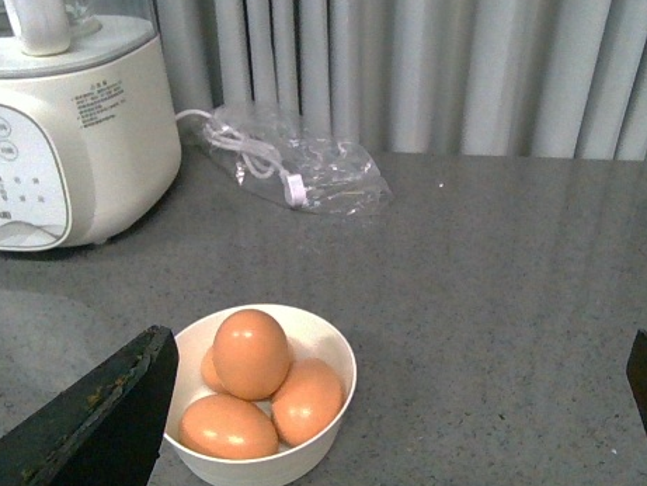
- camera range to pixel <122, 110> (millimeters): 474
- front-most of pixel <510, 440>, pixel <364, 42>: pixel <510, 440>
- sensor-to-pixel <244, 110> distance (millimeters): 685
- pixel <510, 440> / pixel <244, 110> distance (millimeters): 494
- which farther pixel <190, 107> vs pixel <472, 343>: pixel <190, 107>
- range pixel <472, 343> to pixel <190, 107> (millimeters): 466
